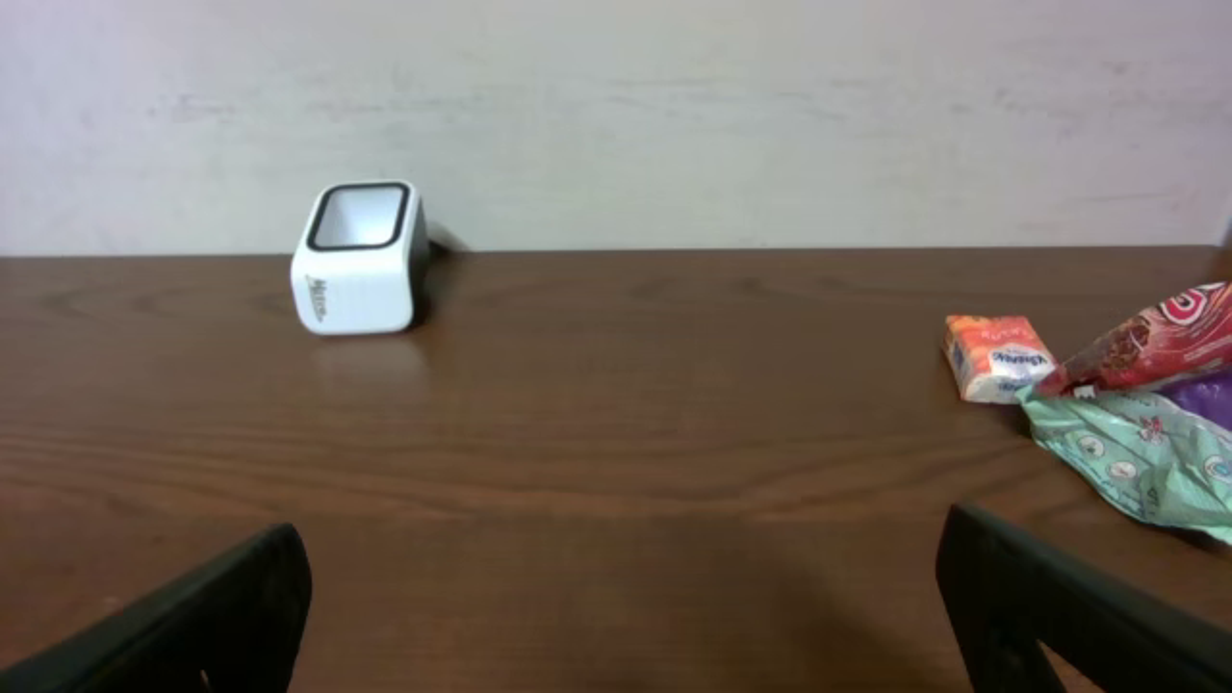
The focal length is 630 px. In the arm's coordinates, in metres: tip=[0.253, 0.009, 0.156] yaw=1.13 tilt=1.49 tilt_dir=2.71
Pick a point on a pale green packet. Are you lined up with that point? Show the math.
Pale green packet: at (1148, 451)
Where the gripper would land if lowered straight down: below the image
Gap right in the image ≈ 0.265 m
Gap up in the image ≈ 0.182 m
Image right, in the arm's axes = (cos(yaw), sin(yaw)) = (cos(1.13), sin(1.13)) = (0.427, 0.904)
Image up, in the arm's axes = (-sin(yaw), cos(yaw)) = (-0.904, 0.427)
Move = gap right · image right + gap up · image up = 0.265 · (0.427, 0.904) + 0.182 · (-0.904, 0.427) = (-0.051, 0.317) m
New position = tip + move = (0.253, 0.009) + (-0.051, 0.317) = (0.202, 0.326) m
Distance to move = √((-0.051)² + 0.317²) = 0.321 m
Lined up (within 0.02 m)? 0.321 ≥ 0.02, so no
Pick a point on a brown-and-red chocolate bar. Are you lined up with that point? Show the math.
Brown-and-red chocolate bar: at (1169, 343)
Where the gripper would land if lowered straight down: below the image
Gap right in the image ≈ 0.280 m
Gap up in the image ≈ 0.213 m
Image right, in the arm's axes = (cos(yaw), sin(yaw)) = (cos(1.13), sin(1.13)) = (0.427, 0.904)
Image up, in the arm's axes = (-sin(yaw), cos(yaw)) = (-0.904, 0.427)
Move = gap right · image right + gap up · image up = 0.280 · (0.427, 0.904) + 0.213 · (-0.904, 0.427) = (-0.073, 0.344) m
New position = tip + move = (0.253, 0.009) + (-0.073, 0.344) = (0.180, 0.353) m
Distance to move = √((-0.073)² + 0.344²) = 0.352 m
Lined up (within 0.02 m)? 0.352 ≥ 0.02, so no
